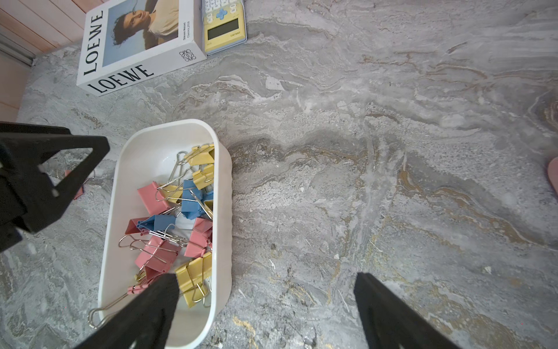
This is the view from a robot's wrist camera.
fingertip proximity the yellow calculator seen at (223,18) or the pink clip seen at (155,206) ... the pink clip
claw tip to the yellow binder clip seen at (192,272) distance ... 205 millimeters
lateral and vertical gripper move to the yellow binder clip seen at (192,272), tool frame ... 101 millimeters to the left, 139 millimeters down
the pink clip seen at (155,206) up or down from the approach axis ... down
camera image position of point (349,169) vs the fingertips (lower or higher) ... higher
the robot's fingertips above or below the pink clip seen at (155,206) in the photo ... below
